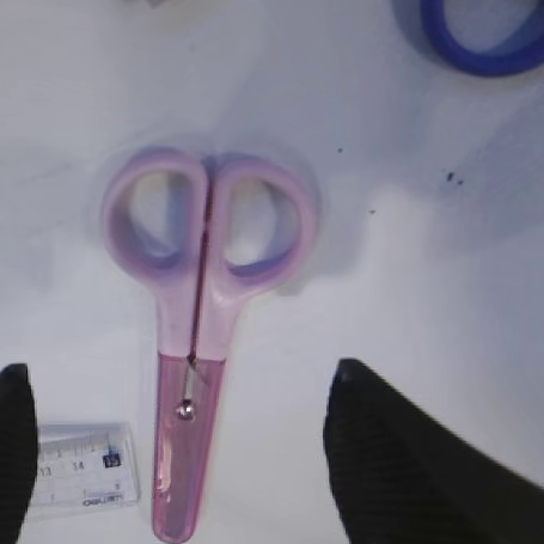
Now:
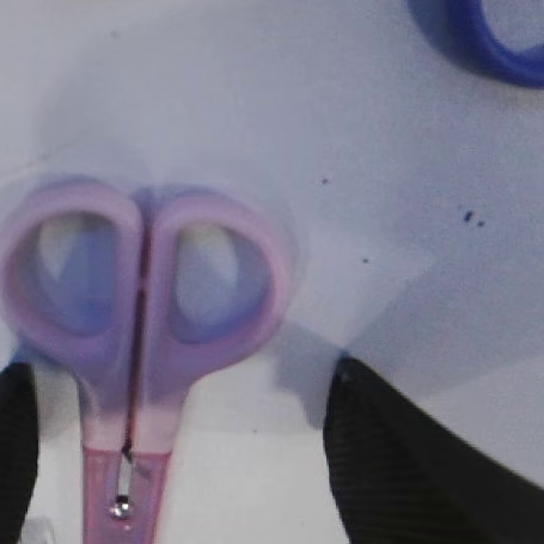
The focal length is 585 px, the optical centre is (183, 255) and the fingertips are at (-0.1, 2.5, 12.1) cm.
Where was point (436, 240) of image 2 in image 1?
[426, 195]
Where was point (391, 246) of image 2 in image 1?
[391, 200]
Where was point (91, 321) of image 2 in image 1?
[168, 256]
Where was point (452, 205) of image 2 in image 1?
[437, 168]
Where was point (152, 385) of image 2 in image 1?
[212, 303]
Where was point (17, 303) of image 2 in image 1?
[117, 241]
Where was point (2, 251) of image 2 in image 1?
[110, 202]
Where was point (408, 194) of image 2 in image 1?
[402, 159]
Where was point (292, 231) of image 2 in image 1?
[317, 188]
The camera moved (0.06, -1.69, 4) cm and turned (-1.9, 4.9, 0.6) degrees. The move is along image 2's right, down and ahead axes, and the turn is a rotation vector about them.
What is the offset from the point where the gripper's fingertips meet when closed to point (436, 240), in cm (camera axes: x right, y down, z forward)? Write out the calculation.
Same point in image 1: (426, 195)
Lens distortion: small
With the camera's turn undone = (426, 195) rotated by (1.9, -4.9, -0.6) degrees = (369, 175)
Disparity in x = 369 - 436 = -67 px
Pixels from centre = 369 - 183 = 186 px
Depth = (focal length * move right - pixels from centre * move ahead) / disparity = (585 * 0.06 - 186 * 4) / (-67) = (35.1 - 744) / (-67) = -708.9 / (-67) = 10.6 cm
Right of the camera = (x - centre x) * depth / focal length = (436 - 183) * 10.6 / 585 = 4.6 cm
Down from the camera = (y - centre y) * depth / focal length = (240 - 255) * 10.6 / 585 = -0.3 cm
Offset = (right, down, depth) - fingertips = (4.6, -0.3, 10.6) - (-0.1, 2.5, 12.1) = (4.7, -2.8, -1.5) cm
Would the fingertips close on that exact spot? no
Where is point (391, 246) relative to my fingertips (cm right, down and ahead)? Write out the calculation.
Same point in image 1: (391, 200)
Lens distortion: small
With the camera's turn undone = (391, 200) rotated by (1.9, -4.9, -0.6) degrees = (336, 180)
Disparity in y = 180 - 246 = -66 px
Pixels from centre = 180 - 255 = -75 px
Depth = (focal length * move down - pixels from centre * move ahead) / disparity = (585 * (-1.69) - (-75) * 4) / (-66) = (-988.65 - (-300)) / (-66) = -688.65 / (-66) = 10.4 cm
Right of the camera = (x - centre x) * depth / focal length = (391 - 183) * 10.4 / 585 = 3.7 cm
Down from the camera = (y - centre y) * depth / focal length = (246 - 255) * 10.4 / 585 = -0.2 cm
Offset = (right, down, depth) - fingertips = (3.7, -0.2, 10.4) - (-0.1, 2.5, 12.1) = (3.8, -2.7, -1.7) cm
Would the fingertips close on that exact spot? no
